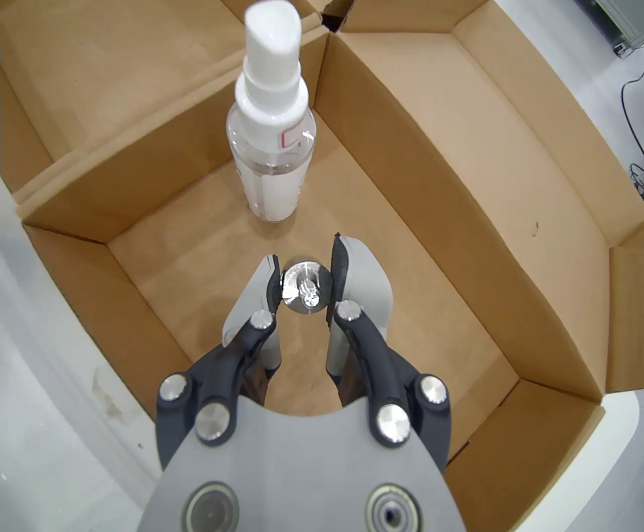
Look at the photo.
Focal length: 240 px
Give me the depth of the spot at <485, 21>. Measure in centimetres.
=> approx. 23.2 cm
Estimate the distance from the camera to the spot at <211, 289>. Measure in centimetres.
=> approx. 18.3 cm
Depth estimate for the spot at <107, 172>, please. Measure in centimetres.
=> approx. 13.0 cm
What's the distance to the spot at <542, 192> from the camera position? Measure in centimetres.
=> approx. 20.1 cm
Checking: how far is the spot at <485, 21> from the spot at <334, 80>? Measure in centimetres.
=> approx. 22.9 cm
